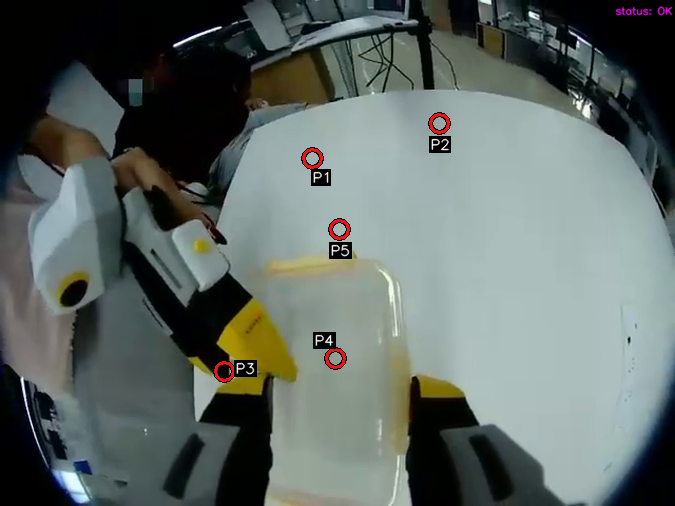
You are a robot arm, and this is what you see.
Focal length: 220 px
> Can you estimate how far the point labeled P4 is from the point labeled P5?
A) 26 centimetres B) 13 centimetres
B)
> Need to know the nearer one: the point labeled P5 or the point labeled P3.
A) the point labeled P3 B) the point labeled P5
A)
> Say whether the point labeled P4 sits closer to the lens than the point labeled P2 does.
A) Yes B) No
A)
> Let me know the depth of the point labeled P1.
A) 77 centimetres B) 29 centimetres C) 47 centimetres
B)
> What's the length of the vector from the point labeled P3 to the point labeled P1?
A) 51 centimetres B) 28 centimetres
B)
